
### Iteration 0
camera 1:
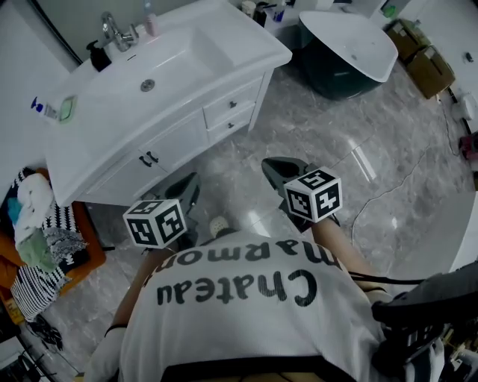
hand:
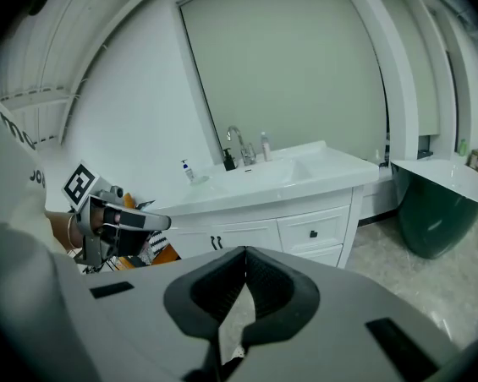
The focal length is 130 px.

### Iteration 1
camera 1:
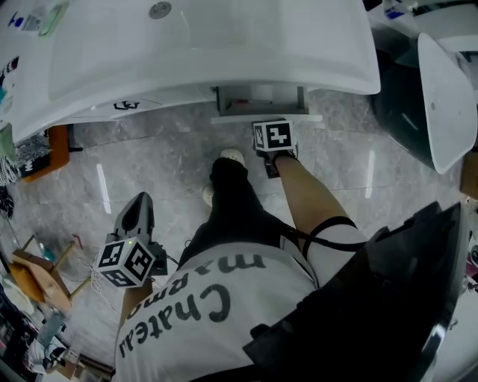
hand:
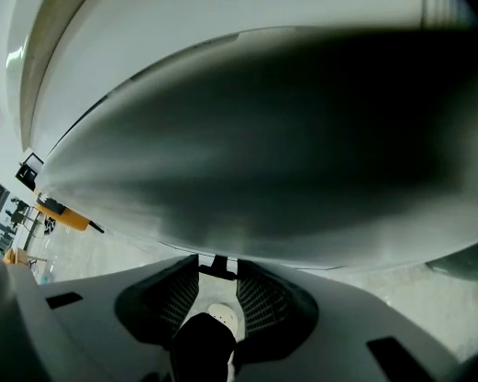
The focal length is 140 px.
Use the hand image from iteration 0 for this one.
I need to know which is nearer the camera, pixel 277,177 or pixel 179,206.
Pixel 179,206
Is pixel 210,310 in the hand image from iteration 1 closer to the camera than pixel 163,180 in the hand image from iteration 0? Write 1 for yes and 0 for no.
1
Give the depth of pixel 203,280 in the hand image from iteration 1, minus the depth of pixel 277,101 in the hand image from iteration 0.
-24.1 cm
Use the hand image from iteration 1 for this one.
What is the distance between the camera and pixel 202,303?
48.8 cm
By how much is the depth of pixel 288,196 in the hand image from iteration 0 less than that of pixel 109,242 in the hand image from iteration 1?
35.2 cm
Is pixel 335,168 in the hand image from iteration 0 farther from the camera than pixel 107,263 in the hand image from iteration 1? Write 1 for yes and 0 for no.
0
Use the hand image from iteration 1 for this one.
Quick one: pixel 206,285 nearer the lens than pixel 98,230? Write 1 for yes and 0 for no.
1
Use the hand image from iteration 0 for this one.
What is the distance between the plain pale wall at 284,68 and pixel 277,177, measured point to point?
82.3 cm
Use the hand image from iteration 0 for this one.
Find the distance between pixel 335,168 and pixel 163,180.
130.2 cm
